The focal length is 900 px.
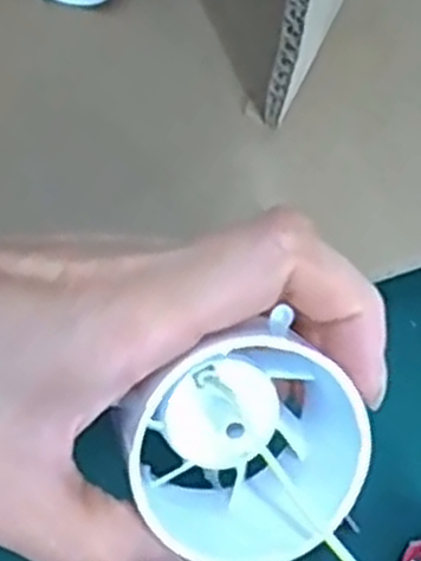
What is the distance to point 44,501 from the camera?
176mm

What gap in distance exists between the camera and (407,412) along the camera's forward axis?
1.003 feet

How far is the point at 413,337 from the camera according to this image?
309 millimetres

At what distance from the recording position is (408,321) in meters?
0.310

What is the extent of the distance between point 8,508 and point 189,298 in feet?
0.180

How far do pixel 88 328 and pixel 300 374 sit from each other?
0.207ft

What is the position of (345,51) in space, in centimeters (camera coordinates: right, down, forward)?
(4.2, -7.1, 28.1)

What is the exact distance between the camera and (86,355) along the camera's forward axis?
0.552ft

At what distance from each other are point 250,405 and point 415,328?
4.69 inches

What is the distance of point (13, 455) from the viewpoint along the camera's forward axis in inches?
6.84

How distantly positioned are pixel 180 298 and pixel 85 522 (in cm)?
5.0

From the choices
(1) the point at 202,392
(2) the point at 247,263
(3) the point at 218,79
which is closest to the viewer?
(2) the point at 247,263

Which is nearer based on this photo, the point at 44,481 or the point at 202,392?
the point at 44,481

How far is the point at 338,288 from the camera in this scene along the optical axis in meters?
0.178

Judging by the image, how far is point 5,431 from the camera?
0.566ft

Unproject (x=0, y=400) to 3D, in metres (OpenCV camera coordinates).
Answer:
(-0.040, 0.023, 0.170)

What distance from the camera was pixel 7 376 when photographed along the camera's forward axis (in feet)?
0.554

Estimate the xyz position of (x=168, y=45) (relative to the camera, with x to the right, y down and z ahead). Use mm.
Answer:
(-13, -75, 283)

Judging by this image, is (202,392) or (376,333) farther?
(202,392)

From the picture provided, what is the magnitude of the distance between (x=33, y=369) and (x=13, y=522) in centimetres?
3.2

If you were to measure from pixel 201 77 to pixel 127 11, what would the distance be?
0.036 metres

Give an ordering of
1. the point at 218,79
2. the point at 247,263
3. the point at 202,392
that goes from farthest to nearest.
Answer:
1. the point at 218,79
2. the point at 202,392
3. the point at 247,263
